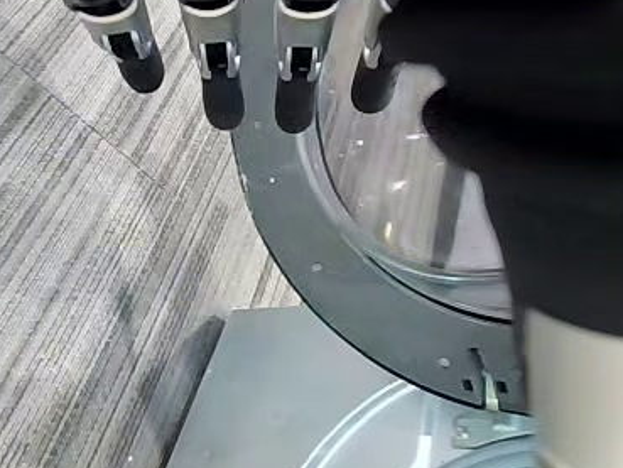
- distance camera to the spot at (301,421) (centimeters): 51.0
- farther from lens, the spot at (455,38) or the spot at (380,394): spot at (380,394)
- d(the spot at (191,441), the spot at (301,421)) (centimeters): 12.7
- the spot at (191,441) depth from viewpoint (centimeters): 55.2
